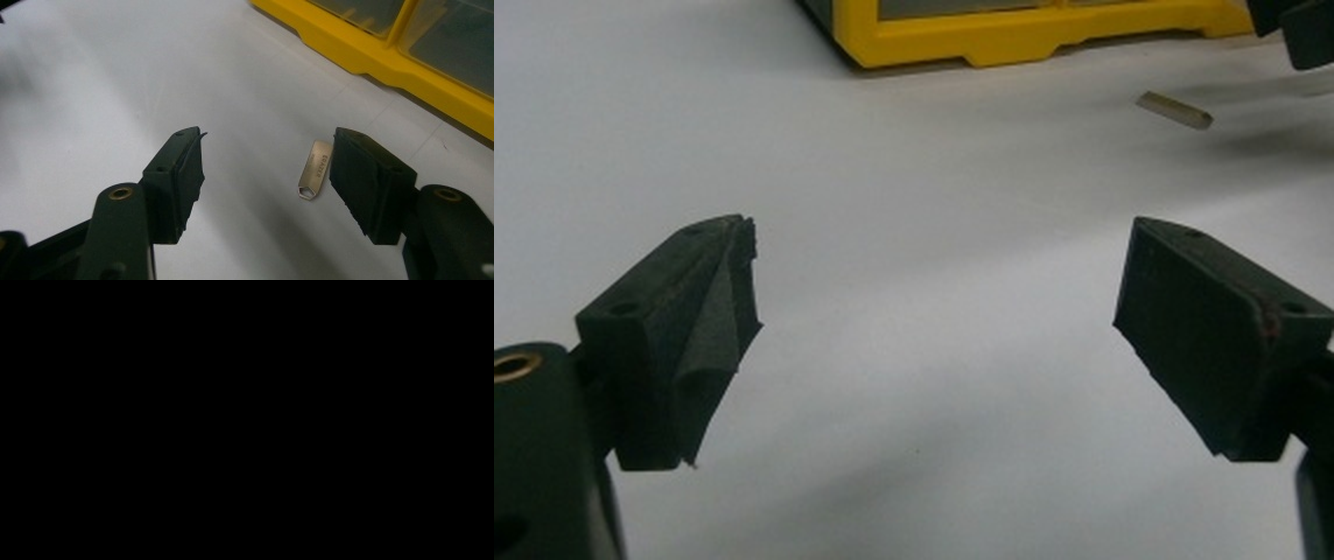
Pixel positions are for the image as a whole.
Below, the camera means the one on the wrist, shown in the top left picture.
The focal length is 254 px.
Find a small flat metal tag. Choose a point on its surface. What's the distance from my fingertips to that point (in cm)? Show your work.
Where the fingertips would meet: pixel (266, 154), depth: about 11.2 cm
Small flat metal tag: pixel (315, 169), depth: about 15.2 cm
Forward = object depth - fingertip depth = 15.2 - 11.2 = 4.0 cm
Right of the fingertips: about 3.2 cm
Down from the fingertips: about 1.1 cm
Total distance = sqrt(forward^2 + right^2 + down^2) = sqrt(4.0^2 + 3.2^2 + 1.1^2) = 5.2 cm
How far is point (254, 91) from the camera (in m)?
0.19
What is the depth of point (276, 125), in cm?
17.3
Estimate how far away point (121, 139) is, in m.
0.18
